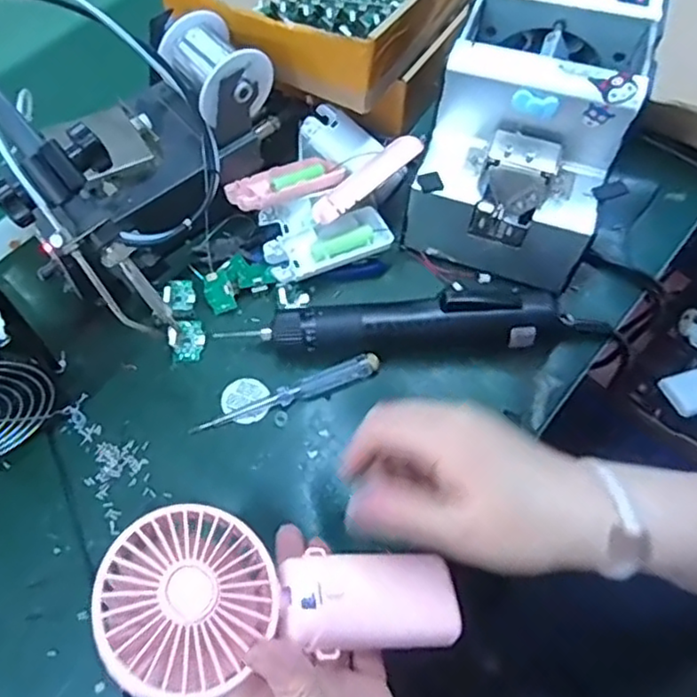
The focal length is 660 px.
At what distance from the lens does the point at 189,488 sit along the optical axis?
0.444 metres

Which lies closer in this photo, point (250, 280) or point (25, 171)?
point (25, 171)

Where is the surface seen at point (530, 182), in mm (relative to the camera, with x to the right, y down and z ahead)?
(120, -112, 443)

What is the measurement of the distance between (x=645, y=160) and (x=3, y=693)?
1.981 ft

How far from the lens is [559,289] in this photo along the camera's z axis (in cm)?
49.7

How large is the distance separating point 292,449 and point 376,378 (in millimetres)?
80

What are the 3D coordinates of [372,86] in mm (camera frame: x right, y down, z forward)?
(18, -200, 484)

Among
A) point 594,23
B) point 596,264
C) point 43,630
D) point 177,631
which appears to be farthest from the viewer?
point 596,264

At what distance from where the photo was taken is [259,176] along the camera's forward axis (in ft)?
1.713

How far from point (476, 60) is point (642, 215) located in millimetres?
209

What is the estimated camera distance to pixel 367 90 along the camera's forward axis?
1.576ft

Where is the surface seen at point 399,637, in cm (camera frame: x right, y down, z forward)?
(2.4, 14.3, 35.5)

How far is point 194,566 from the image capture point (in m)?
0.330

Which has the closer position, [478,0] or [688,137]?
[478,0]

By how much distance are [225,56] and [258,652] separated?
14.83 inches

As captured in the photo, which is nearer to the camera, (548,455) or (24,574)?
(548,455)

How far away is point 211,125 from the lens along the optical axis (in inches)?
18.23

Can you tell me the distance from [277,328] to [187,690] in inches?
9.23

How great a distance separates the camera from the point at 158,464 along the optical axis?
450 millimetres

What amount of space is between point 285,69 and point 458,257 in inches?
7.89

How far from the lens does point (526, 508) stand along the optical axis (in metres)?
0.354

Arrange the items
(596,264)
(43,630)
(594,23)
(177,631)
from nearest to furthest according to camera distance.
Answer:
(177,631) < (43,630) < (594,23) < (596,264)

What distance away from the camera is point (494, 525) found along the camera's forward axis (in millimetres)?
352
